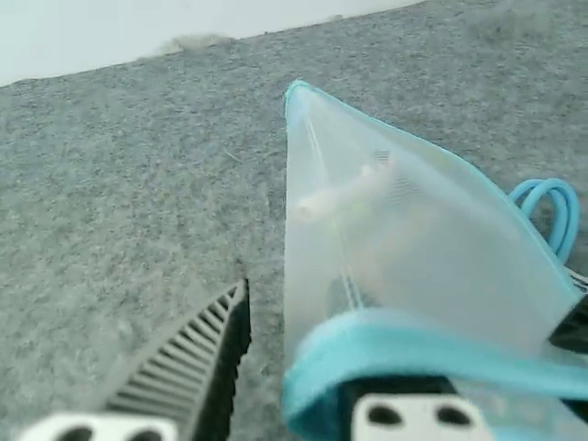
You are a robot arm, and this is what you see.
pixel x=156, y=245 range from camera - 240 mm
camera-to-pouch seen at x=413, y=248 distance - 216 mm
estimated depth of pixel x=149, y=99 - 331 mm
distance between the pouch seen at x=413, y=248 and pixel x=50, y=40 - 323 mm
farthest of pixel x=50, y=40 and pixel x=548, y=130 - pixel x=50, y=40
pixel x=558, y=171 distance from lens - 258 mm
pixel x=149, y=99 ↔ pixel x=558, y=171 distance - 296 mm
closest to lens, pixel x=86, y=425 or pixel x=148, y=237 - pixel x=86, y=425
